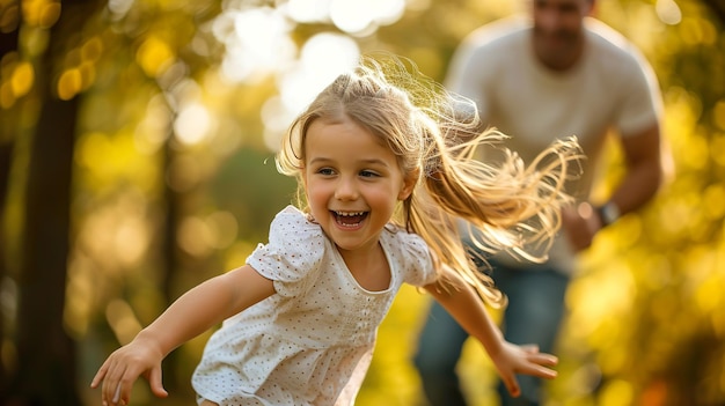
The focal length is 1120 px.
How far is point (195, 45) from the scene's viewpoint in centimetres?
825

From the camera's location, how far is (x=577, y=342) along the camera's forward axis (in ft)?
46.6

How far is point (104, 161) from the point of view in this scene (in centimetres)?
1455

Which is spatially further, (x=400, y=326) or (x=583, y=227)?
(x=400, y=326)

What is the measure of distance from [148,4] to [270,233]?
175 inches

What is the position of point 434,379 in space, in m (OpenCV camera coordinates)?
(0.28, 0.70, 4.40)

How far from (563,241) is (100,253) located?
19353 mm

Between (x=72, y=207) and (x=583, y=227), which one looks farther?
(x=72, y=207)

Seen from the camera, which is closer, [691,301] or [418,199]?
[418,199]

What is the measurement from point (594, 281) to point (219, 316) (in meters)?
10.1

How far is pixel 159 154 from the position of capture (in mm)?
16844

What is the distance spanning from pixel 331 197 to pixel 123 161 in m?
13.3

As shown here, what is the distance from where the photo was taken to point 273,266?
2.86 metres

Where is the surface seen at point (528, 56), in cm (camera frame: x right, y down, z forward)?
(71, -63, 481)

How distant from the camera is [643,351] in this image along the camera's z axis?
1098 centimetres

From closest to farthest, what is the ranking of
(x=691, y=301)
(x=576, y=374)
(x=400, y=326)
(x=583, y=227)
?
(x=583, y=227) < (x=691, y=301) < (x=576, y=374) < (x=400, y=326)

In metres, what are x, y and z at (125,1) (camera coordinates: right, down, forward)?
(-1.47, -1.25, 6.95)

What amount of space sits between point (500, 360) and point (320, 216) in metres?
0.92

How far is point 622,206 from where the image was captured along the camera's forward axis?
16.3ft

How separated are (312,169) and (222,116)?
20.9 meters

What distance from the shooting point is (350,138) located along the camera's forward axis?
2904mm

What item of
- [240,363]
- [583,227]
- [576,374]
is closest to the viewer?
[240,363]

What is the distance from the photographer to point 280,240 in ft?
9.52
